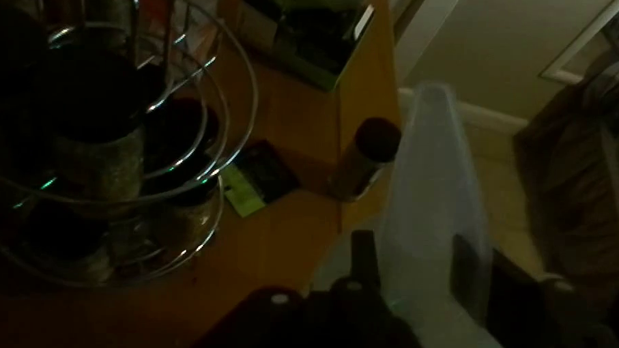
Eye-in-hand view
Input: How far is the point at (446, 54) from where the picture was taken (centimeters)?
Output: 180.4 cm
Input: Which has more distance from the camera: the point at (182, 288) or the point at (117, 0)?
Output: the point at (182, 288)
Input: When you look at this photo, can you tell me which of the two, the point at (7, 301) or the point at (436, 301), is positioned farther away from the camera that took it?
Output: the point at (7, 301)
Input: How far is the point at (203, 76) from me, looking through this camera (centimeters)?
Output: 56.8 cm
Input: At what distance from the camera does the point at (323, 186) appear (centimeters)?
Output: 53.1 cm
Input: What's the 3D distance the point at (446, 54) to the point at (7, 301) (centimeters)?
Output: 167.5 cm
